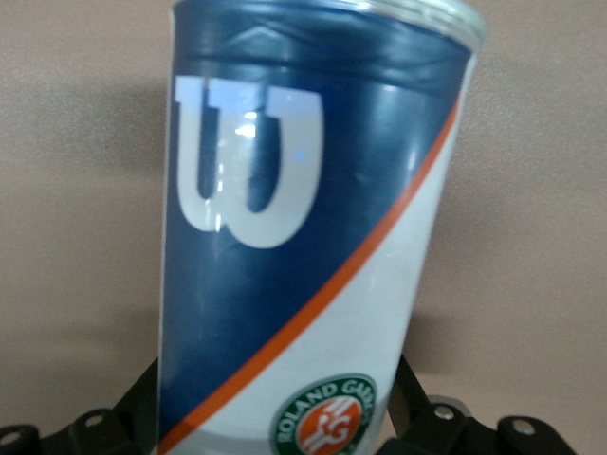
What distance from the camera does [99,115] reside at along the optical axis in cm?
13.0

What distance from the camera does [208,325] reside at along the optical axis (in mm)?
90

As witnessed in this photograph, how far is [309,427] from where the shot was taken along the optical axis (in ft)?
0.32

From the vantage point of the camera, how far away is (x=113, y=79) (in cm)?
12.6

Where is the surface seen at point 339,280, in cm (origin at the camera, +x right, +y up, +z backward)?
(0.8, -1.2, -8.6)

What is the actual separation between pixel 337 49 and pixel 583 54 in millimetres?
96

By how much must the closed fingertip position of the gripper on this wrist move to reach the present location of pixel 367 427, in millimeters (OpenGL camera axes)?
(29, 2, 57)

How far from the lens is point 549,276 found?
137 mm

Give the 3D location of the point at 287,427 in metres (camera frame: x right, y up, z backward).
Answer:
(-0.005, -0.052, -0.096)

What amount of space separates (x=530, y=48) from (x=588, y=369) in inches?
4.93

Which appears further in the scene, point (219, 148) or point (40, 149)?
point (40, 149)

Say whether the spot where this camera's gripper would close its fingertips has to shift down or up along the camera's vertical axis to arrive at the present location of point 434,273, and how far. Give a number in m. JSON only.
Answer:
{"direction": "up", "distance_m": 0.043}

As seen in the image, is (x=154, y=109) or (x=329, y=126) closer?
(x=329, y=126)

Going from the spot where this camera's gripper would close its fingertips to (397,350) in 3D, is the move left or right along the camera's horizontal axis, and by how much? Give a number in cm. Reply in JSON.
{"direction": "right", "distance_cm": 3.8}

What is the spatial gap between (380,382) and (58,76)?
0.483ft

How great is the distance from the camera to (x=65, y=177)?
0.14m

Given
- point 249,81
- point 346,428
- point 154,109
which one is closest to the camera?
point 249,81

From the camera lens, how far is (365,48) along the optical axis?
0.07 m

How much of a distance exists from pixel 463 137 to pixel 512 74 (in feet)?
0.08

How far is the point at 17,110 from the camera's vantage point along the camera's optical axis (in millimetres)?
131

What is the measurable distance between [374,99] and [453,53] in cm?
2.3

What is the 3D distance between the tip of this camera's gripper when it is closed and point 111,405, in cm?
8.1

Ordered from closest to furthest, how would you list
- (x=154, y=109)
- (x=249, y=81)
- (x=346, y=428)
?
(x=249, y=81), (x=346, y=428), (x=154, y=109)

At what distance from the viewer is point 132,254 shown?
144 mm

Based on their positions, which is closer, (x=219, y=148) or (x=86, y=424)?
(x=219, y=148)

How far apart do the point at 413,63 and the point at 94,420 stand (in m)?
0.12

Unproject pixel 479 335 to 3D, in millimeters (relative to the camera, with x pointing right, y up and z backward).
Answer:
(69, -42, -145)
